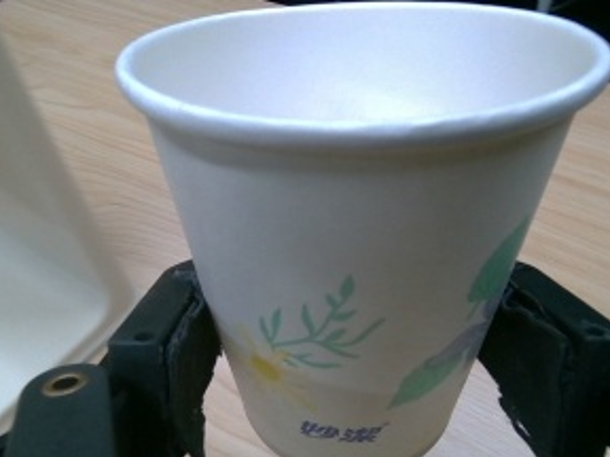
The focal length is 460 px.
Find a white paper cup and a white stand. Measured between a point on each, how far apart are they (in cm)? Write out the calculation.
White paper cup: at (380, 163), depth ≈ 4.5 cm
White stand: at (13, 312), depth ≈ 22.0 cm
Difference across the image ≈ 15.3 cm
Depth difference = 22.0 − 4.5 = 17.5 cm
Straight-line distance = √(difference across the image² + depth difference²) = √(15.3² + 17.5²) = 23.2 cm
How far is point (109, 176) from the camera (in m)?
0.30
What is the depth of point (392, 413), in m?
0.07
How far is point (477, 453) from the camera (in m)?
0.18
